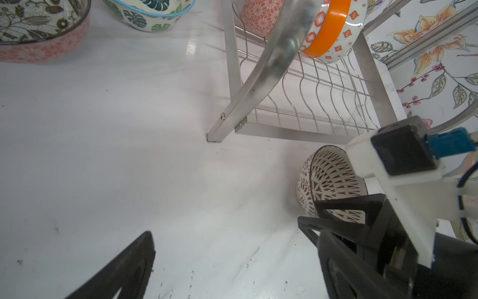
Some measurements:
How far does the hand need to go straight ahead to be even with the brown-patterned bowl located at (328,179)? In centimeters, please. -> Approx. 13.9 centimetres.
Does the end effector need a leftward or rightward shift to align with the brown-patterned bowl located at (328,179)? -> Right.
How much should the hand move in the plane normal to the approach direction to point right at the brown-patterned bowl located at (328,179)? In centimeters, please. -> 13.6 centimetres right and 6.6 centimetres down.
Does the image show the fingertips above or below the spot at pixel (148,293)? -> Above.
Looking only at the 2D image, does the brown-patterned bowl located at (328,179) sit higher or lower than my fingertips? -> Higher.
